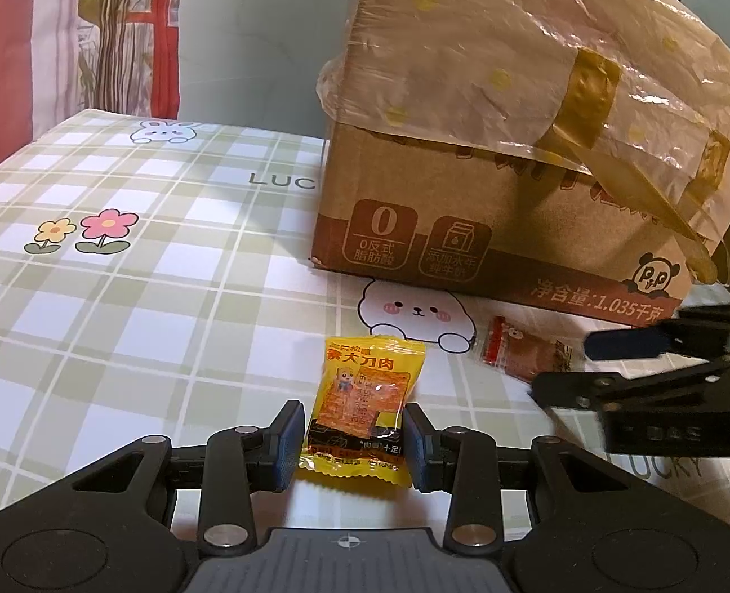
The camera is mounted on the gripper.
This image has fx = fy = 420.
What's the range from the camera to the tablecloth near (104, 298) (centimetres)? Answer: ~19.2 centimetres
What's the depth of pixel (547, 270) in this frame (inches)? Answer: ~9.6 inches
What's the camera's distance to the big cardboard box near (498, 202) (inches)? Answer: ~8.5 inches
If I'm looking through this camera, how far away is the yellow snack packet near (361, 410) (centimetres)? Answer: ~15.0 centimetres
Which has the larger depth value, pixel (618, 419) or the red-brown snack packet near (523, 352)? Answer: the red-brown snack packet near (523, 352)
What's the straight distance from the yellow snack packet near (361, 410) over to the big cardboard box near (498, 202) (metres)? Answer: ~0.135 metres
